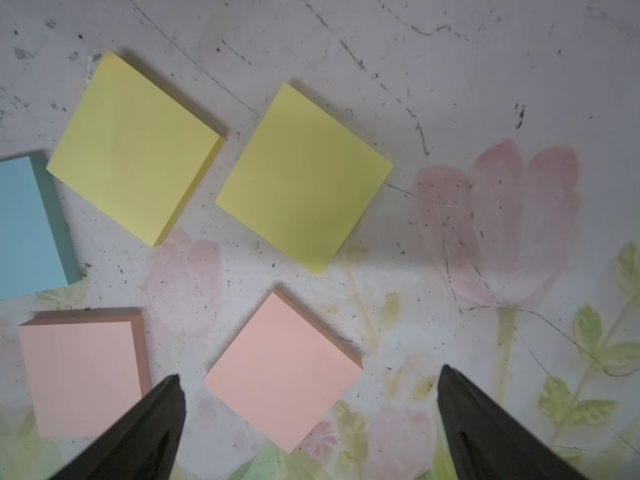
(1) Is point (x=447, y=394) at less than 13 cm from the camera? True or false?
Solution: true
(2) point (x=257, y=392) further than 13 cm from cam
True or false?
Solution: true
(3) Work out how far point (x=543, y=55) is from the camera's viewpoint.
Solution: 16.1 cm
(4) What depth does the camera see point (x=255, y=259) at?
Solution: 17.5 cm
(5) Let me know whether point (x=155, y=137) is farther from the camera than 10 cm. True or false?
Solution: true
